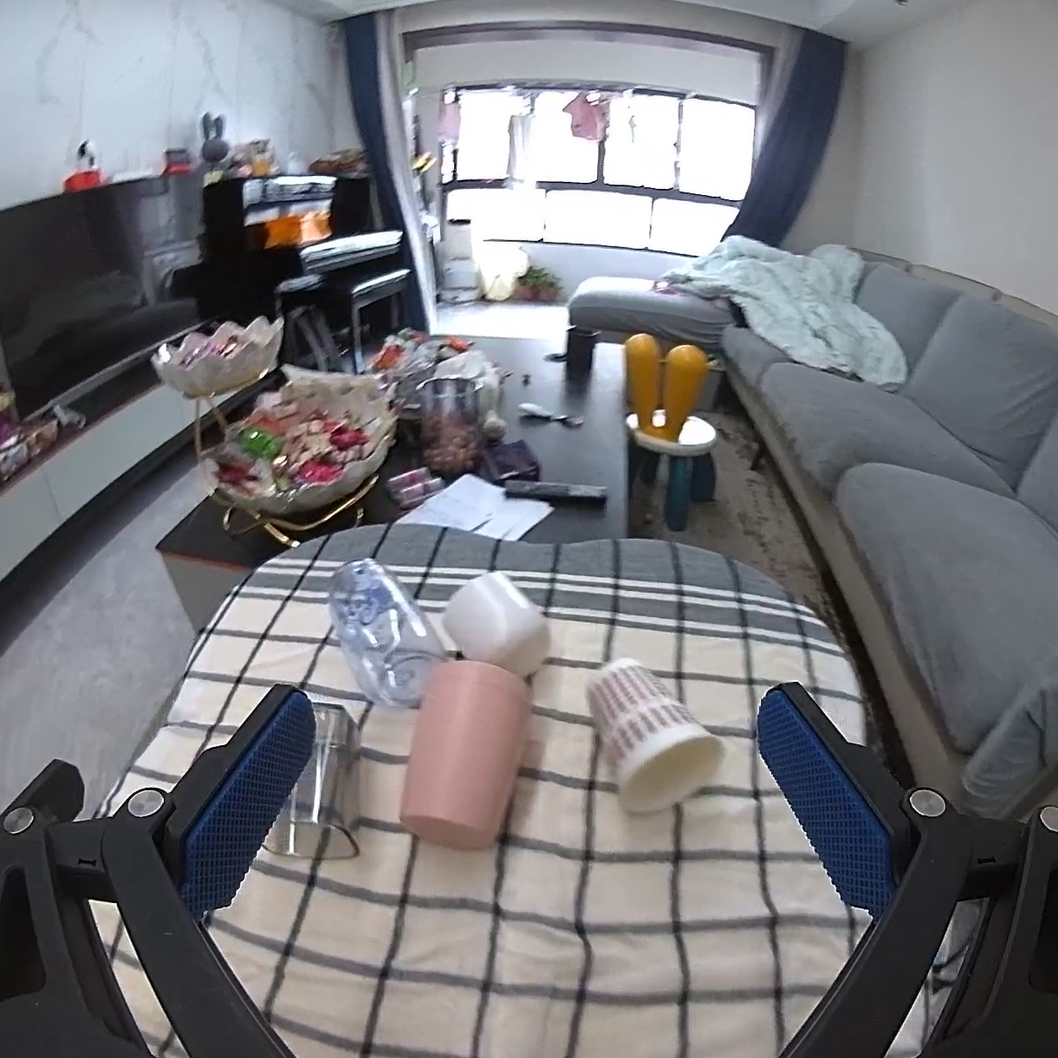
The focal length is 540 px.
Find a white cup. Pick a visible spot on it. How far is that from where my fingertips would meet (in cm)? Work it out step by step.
Where the fingertips would meet: at (539, 684), depth ~ 12.9 cm
White cup: at (491, 622), depth ~ 38.3 cm
Forward = object depth - fingertip depth = 38.3 - 12.9 = 25.4 cm
Right of the fingertips ~ -3.3 cm
Down from the fingertips ~ 2.5 cm
Straight-line distance = sqrt(forward**2 + right**2 + down**2) = sqrt(25.4**2 + (-3.3)**2 + 2.5**2) = 25.7 cm
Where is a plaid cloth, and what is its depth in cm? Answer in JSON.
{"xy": [689, 931], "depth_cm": 24.4}
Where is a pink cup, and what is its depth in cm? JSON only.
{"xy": [477, 708], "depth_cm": 31.1}
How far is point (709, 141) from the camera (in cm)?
336.0
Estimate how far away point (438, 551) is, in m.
0.54
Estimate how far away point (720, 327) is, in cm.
214.3
